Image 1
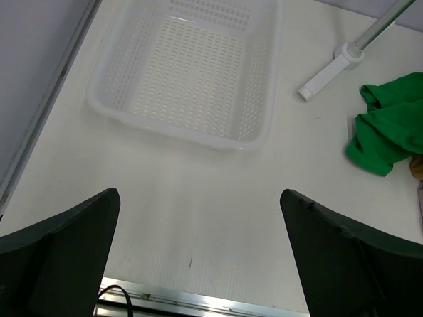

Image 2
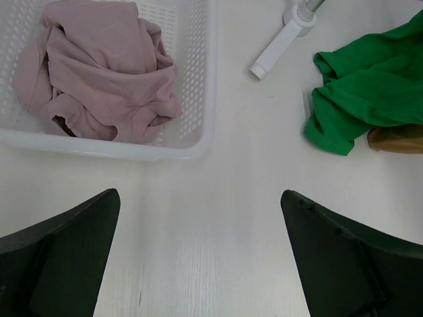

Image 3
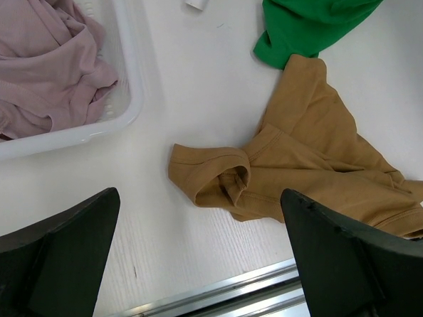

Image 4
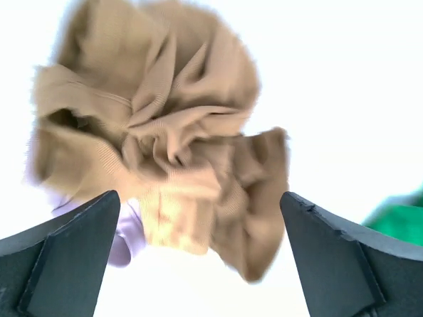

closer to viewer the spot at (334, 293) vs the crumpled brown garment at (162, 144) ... the spot at (334, 293)
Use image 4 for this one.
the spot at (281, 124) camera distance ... 359 millimetres
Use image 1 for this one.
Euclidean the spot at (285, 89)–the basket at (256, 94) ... 138 millimetres
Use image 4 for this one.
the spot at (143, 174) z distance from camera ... 248 millimetres
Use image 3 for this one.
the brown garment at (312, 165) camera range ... 360 millimetres
